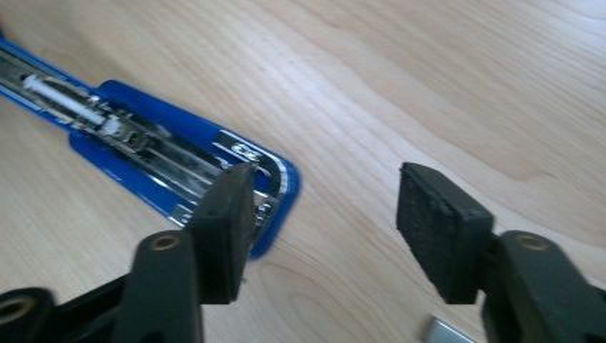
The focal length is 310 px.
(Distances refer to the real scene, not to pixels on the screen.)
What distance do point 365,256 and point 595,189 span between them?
0.113 meters

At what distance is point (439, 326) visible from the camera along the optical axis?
138 millimetres

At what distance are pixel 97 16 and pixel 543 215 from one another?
28.8 centimetres

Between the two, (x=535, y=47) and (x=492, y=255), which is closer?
(x=492, y=255)

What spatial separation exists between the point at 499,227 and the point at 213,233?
0.460 feet

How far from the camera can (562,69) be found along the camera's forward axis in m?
0.159

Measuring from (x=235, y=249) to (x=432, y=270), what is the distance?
0.052 meters

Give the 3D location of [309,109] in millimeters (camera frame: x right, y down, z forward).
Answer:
(4, -34, 173)

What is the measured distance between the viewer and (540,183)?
0.150 m

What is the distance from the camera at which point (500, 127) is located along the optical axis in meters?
0.158

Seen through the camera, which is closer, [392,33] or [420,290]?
[420,290]

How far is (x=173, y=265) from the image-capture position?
61mm

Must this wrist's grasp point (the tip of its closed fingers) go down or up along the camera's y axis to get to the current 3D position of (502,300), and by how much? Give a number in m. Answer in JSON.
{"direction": "down", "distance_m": 0.021}

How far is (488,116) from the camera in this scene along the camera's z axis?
160 mm

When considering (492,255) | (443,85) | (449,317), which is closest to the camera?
(492,255)

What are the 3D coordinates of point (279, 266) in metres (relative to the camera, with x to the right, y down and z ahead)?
(-0.012, 0.049, 0.159)

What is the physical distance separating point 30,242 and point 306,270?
0.533 ft

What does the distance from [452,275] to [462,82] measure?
12.6 cm

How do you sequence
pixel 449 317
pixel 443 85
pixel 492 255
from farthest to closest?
pixel 443 85
pixel 449 317
pixel 492 255

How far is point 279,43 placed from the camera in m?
0.184

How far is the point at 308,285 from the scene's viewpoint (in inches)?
6.12

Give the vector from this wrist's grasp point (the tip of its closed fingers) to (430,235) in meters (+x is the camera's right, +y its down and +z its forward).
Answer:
(0.025, 0.010, -0.030)

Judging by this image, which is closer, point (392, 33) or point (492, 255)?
point (492, 255)

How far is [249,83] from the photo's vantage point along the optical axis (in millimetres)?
181

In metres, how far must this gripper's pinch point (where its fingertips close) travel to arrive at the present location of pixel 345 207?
0.051

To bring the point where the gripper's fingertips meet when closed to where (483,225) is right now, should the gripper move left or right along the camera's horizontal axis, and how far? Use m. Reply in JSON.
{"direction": "right", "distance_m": 0.032}

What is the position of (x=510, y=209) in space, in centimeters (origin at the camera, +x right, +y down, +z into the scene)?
(10.1, 1.9, 15.0)
